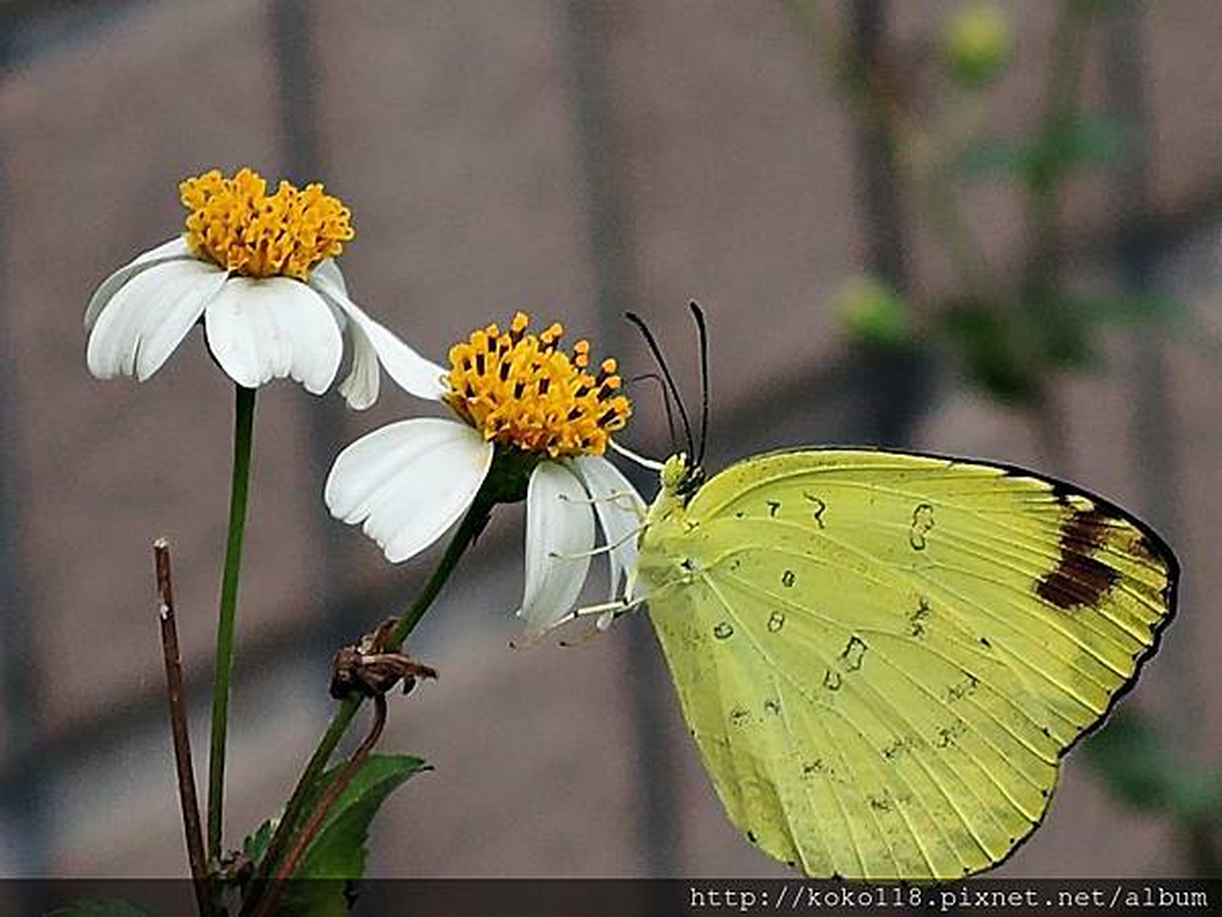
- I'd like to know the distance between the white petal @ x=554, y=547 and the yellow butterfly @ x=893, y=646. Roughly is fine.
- 3 cm
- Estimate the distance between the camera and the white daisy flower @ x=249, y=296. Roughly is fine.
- 14 cm
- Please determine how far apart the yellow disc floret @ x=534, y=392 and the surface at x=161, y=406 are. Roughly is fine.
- 10 cm
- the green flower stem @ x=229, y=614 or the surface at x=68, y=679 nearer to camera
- the green flower stem @ x=229, y=614
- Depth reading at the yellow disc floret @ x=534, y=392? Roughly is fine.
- 14 cm
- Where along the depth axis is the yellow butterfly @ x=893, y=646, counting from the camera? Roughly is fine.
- 16 cm
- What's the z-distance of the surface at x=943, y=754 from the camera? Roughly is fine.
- 16 cm
